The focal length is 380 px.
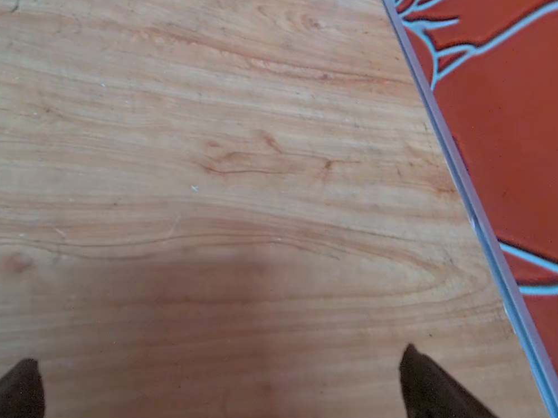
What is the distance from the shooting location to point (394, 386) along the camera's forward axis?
196mm

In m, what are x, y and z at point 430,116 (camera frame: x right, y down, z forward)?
(0.118, -0.071, 0.313)

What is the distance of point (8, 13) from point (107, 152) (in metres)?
0.10

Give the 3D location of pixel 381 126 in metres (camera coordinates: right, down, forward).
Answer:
(0.071, -0.057, 0.276)

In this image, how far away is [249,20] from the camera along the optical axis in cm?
26.2

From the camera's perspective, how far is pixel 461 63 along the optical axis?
362mm

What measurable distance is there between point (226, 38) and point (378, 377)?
204mm

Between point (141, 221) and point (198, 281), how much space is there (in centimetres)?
3.7

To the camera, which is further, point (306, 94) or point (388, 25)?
point (388, 25)

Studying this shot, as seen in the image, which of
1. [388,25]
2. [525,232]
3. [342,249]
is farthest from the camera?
[388,25]

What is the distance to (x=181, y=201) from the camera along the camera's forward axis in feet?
0.60

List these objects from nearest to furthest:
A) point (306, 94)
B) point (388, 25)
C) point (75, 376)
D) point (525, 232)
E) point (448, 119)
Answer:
point (75, 376), point (306, 94), point (525, 232), point (388, 25), point (448, 119)

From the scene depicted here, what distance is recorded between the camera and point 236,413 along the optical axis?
0.519 feet

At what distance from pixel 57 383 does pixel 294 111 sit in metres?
0.18

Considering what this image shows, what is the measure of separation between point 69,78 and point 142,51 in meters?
0.05

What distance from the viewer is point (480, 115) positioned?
1.137ft

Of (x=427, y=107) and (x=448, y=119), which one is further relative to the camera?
(x=448, y=119)

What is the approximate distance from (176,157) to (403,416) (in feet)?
0.51

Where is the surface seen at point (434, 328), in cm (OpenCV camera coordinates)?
(8.0, 5.7, 22.1)

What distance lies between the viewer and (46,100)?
0.554 ft

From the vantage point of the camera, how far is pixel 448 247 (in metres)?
0.25

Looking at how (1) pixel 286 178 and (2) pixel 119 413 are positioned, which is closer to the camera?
(2) pixel 119 413

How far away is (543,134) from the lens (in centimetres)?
30.6
